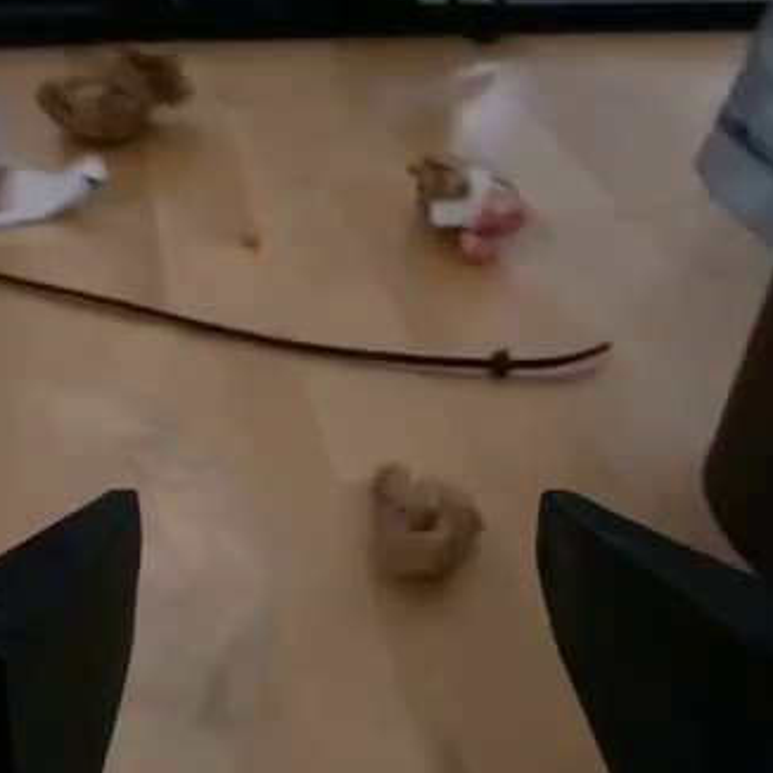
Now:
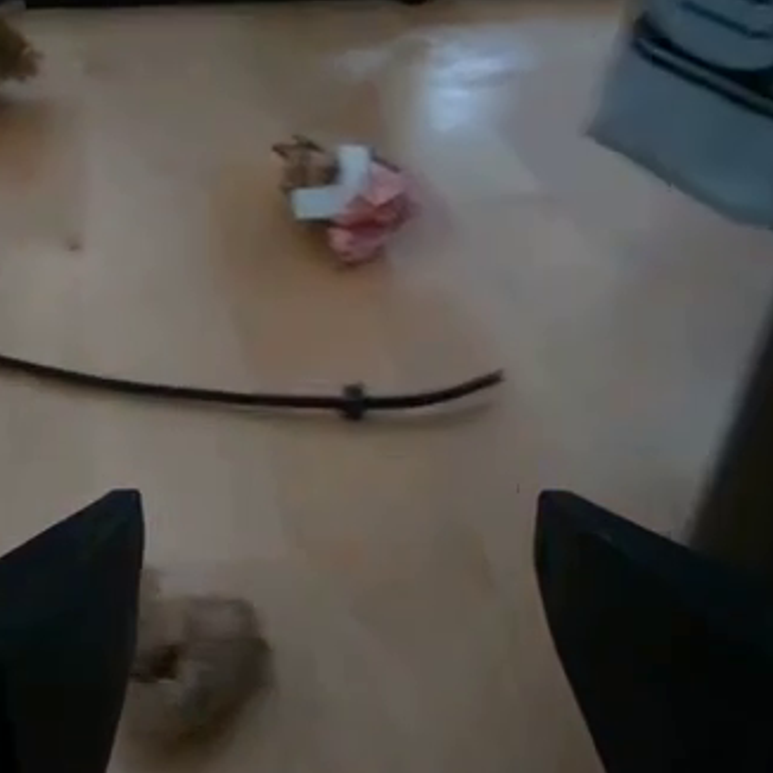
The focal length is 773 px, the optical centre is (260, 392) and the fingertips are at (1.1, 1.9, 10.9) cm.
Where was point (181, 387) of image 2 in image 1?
[369, 351]
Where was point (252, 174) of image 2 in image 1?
[378, 186]
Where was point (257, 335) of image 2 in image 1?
[414, 314]
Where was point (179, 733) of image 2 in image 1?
[425, 572]
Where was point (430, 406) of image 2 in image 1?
[558, 367]
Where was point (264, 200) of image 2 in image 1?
[400, 209]
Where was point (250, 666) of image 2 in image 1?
[469, 537]
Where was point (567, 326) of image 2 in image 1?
[652, 310]
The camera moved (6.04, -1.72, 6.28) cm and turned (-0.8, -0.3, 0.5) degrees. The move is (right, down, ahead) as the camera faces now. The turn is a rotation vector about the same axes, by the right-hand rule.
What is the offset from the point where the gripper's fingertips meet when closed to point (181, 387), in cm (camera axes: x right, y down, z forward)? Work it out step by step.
Match in image 1: (369, 351)
Lens distortion: small
Without the rotation = (369, 351) rotated by (0.8, 0.3, -0.5) degrees = (373, 339)
Shift in x = 373 − 181 = 192 px
Pixels from centre = 373 − 260 = 113 px
Depth = (focal length × move right − pixels from centre × move ahead) / shift = (773 × 6.04 − 113 × 6.28) / 192 = (4668.92 − 709.64) / 192 = 3959.28 / 192 = 20.6 cm
Right of the camera = (x − centre x) × depth / focal length = (181 − 260) × 20.6 / 773 = -2.1 cm
Down from the camera = (y − centre y) × depth / focal length = (387 − 392) × 20.6 / 773 = -0.1 cm
From the fingertips = (right, down, depth) − fingertips = (-2.1, -0.1, 20.6) − (1.1, 1.9, 10.9) = (-3.2, -2.0, 9.7) cm
Would closing now pinch that exact spot? no
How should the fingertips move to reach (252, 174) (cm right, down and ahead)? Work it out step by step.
Match in image 1: (378, 186)
Lens distortion: small
Without the rotation = (378, 186) rotated by (0.8, 0.3, -0.5) degrees = (381, 173)
Shift in x = 381 − 252 = 129 px
Pixels from centre = 381 − 260 = 121 px
Depth = (focal length × move right − pixels from centre × move ahead) / shift = (773 × 6.04 − 121 × 6.28) / 129 = (4668.92 − 759.88) / 129 = 3909.04 / 129 = 30.3 cm
Right of the camera = (x − centre x) × depth / focal length = (252 − 260) × 30.3 / 773 = -0.3 cm
Down from the camera = (y − centre y) × depth / focal length = (174 − 392) × 30.3 / 773 = -8.5 cm
From the fingertips = (right, down, depth) − fingertips = (-0.3, -8.5, 30.3) − (1.1, 1.9, 10.9) = (-1.4, -10.4, 19.4) cm
Would closing now pinch that exact spot? no
